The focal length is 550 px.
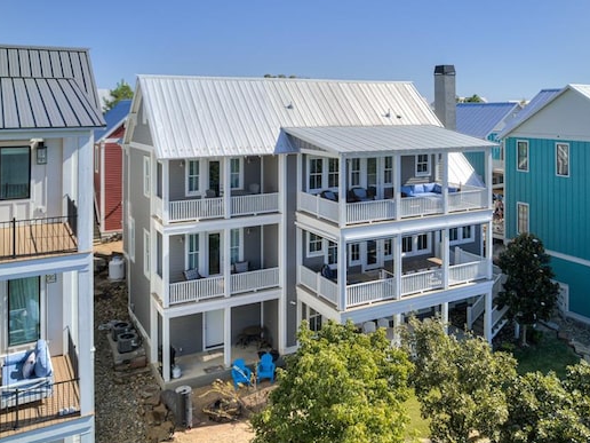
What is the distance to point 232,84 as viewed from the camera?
71.5ft

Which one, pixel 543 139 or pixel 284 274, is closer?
pixel 284 274

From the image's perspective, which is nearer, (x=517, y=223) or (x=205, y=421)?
(x=205, y=421)

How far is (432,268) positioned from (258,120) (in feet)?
29.1

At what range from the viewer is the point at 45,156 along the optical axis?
13353mm

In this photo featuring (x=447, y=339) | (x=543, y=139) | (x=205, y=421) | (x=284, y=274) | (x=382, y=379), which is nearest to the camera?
(x=382, y=379)

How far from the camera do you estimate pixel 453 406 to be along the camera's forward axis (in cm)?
1259

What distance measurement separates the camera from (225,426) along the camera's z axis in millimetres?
16770

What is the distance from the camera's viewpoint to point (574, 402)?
1277 centimetres

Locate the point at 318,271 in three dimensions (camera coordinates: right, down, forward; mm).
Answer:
(929, 1983, 21445)

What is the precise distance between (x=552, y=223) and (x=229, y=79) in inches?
660

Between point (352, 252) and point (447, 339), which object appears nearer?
point (447, 339)

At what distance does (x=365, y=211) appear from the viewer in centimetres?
1932

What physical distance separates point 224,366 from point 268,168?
25.0 ft

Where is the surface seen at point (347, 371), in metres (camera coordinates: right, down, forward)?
(1.09, 3.13, 11.31)

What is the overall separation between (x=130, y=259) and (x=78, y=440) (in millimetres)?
11610

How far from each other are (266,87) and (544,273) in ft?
44.8

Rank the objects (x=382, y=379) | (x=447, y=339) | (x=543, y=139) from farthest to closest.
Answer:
(x=543, y=139), (x=447, y=339), (x=382, y=379)

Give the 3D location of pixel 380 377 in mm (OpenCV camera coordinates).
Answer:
(1977, 3607, 12500)

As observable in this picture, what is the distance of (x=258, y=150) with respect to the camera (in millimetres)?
19725

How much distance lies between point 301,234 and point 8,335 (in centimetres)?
1079

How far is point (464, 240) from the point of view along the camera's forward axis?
80.4ft

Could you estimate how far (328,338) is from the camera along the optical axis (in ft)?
43.3
